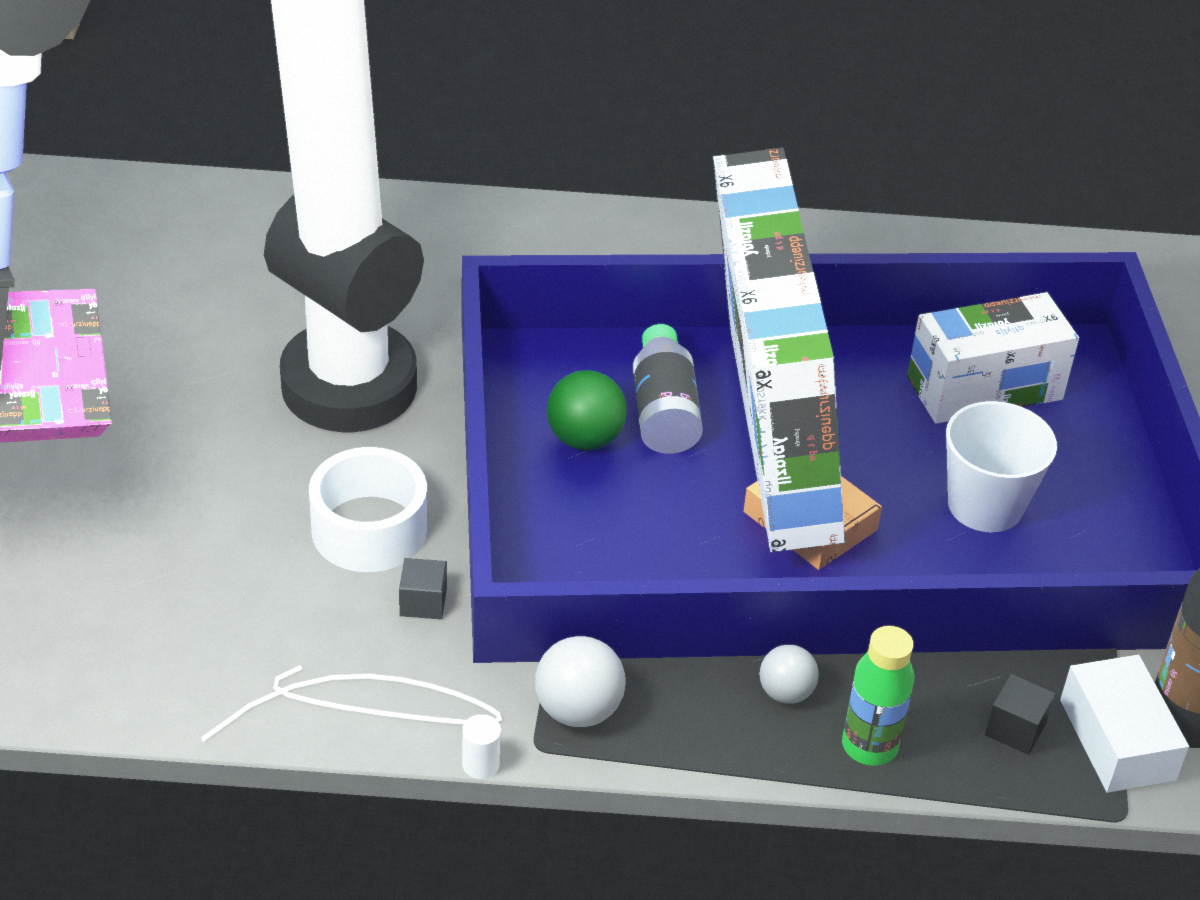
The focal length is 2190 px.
The estimated distance from the cup at (997, 451) to the point at (1134, 261) is 0.26 metres.
The distance between the lens and the ball at (586, 410) is 1.80 metres.
In camera coordinates, the cup at (997, 451) has a depth of 1.82 metres.
The picture puts the point at (1134, 261) at a depth of 1.95 metres.
For the cylinder at (481, 746) versus the point at (1030, 213), the deeper object is the point at (1030, 213).
